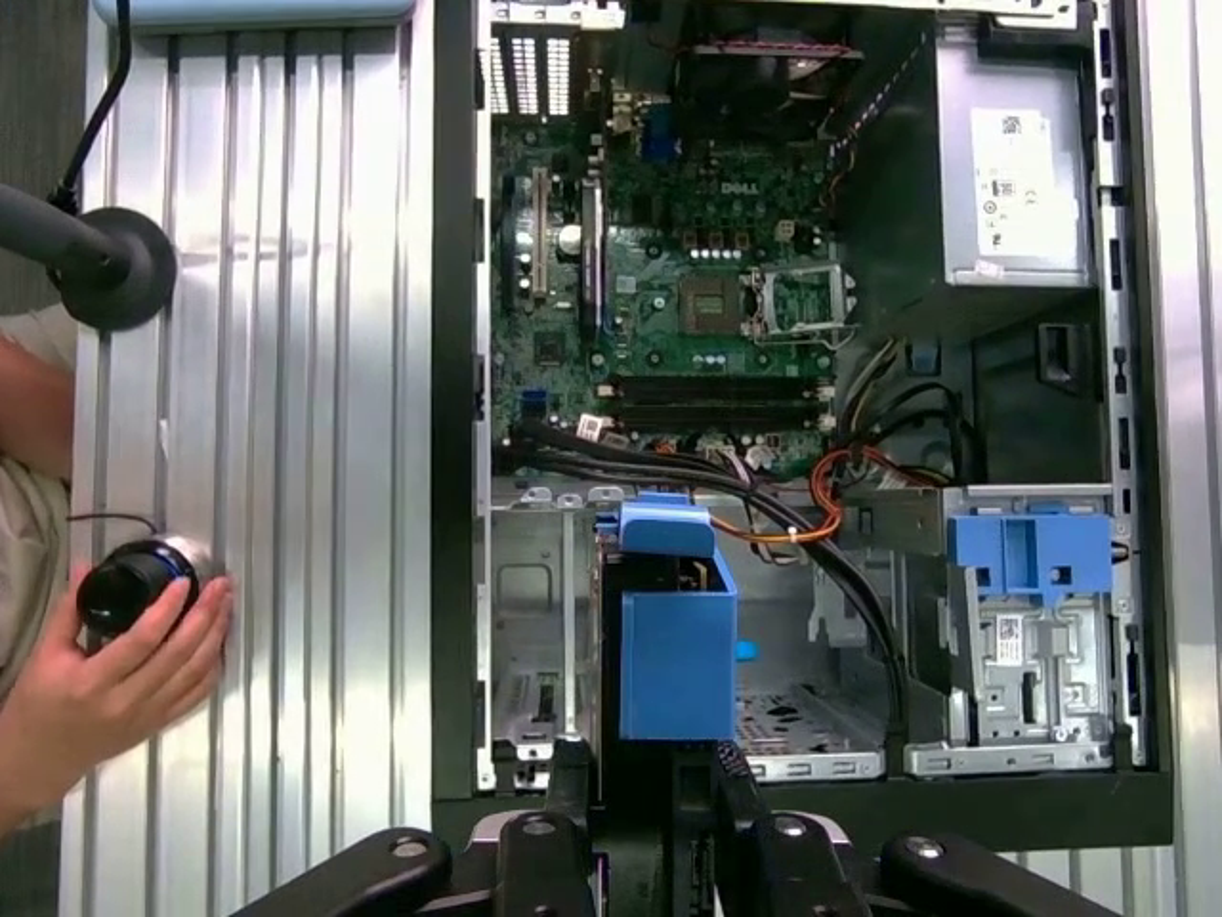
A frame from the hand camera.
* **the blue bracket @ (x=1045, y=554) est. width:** 4cm
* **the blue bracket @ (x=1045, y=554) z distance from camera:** 37cm
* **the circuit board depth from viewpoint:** 52cm
